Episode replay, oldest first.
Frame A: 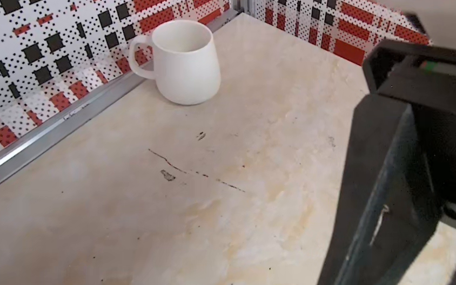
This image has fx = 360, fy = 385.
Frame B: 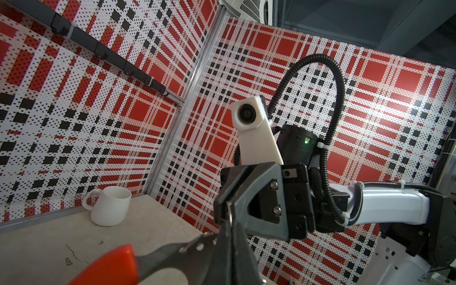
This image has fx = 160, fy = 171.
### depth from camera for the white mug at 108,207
48.3 cm.

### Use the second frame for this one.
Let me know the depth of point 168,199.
81.4 cm.

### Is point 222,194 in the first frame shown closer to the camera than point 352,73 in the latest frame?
Yes.

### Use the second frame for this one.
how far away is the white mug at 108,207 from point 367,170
89.2 cm.

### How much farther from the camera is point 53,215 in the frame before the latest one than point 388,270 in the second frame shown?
17.3 cm.

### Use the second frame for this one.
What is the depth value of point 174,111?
80.1 cm.

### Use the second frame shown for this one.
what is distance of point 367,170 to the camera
60.0 cm.

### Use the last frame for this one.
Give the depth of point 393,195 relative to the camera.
29.3 cm.

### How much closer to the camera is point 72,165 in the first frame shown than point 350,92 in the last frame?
9.9 cm.

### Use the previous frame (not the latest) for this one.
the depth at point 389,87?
11.0 cm.

